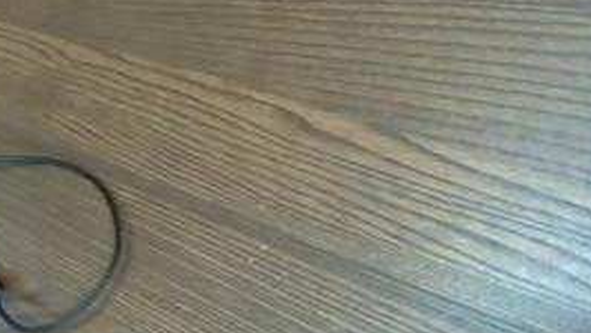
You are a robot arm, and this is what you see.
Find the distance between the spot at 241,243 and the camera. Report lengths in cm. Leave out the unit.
42.3
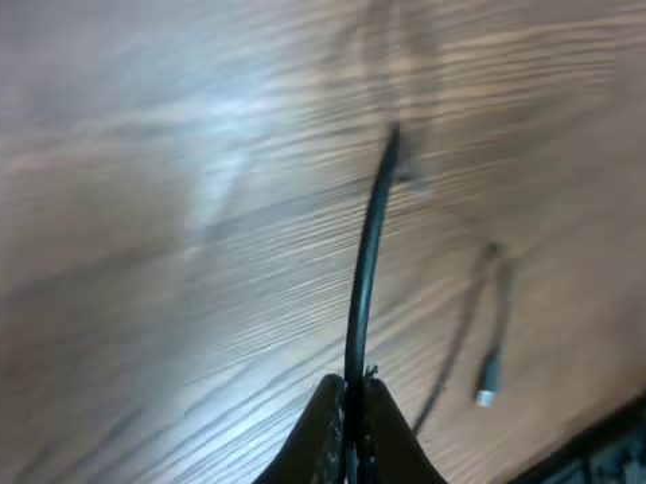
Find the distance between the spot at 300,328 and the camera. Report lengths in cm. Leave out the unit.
29.5
